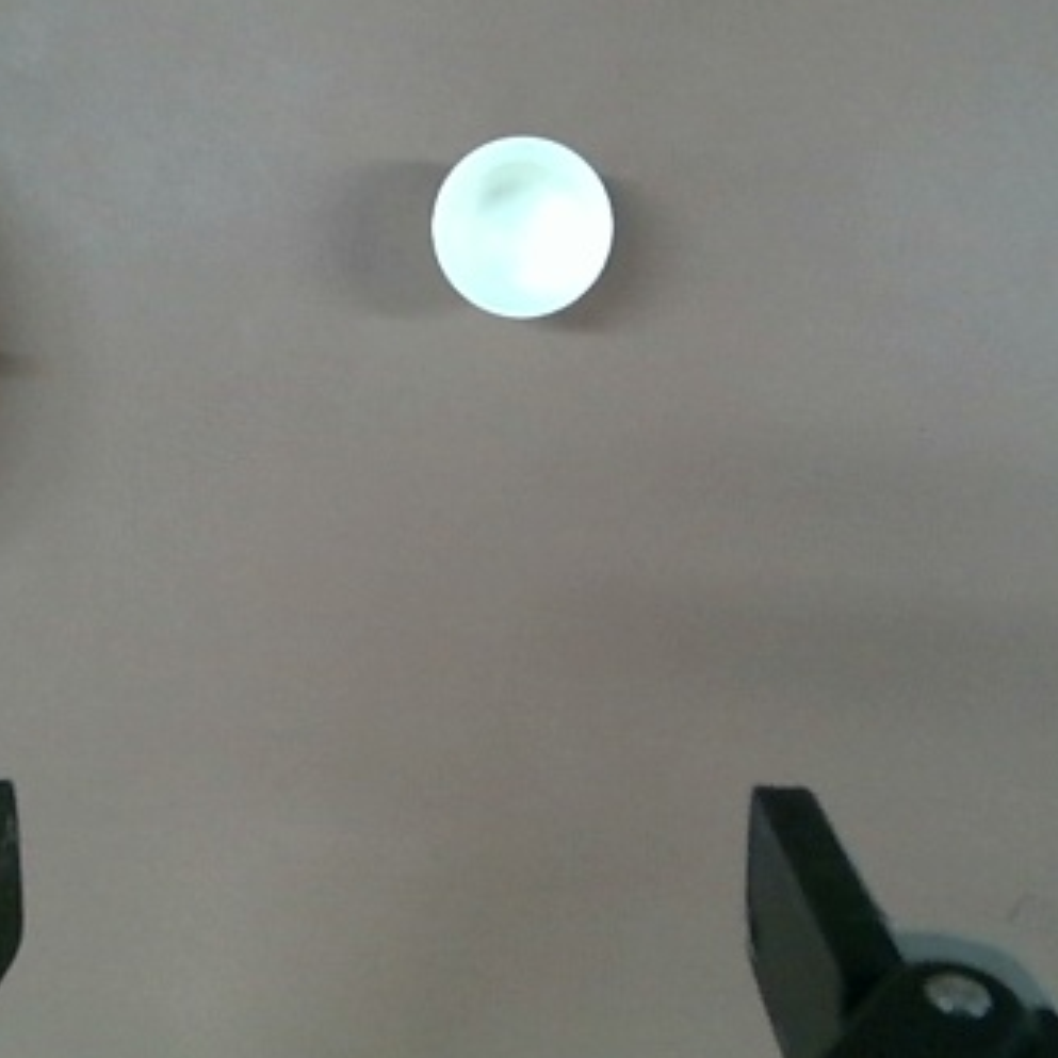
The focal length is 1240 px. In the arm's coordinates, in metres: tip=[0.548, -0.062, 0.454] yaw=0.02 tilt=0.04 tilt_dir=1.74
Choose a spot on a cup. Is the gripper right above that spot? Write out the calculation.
Cup: pixel (525, 228)
Going straight down, the gripper lands at: (447, 462)
Offset right in the picture ≈ 0.038 m
Offset up in the picture ≈ 0.111 m
Picture right, in the arm's axes = (cos(yaw), sin(yaw)) = (cos(0.02), sin(0.02)) = (1.000, 0.020)
Picture up, in the arm's axes = (-sin(yaw), cos(yaw)) = (-0.020, 1.000)
Move = offset right · picture right + offset up · picture up = 0.038 · (1.000, 0.020) + 0.111 · (-0.020, 1.000) = (0.036, 0.112) m
Goal = tip + move = (0.548, -0.062) + (0.036, 0.112) = (0.584, 0.050) m
Length of the move = √(0.036² + 0.112²) = 0.118 m
Lined up (within 0.02 m)? 0.118 ≥ 0.02, so no
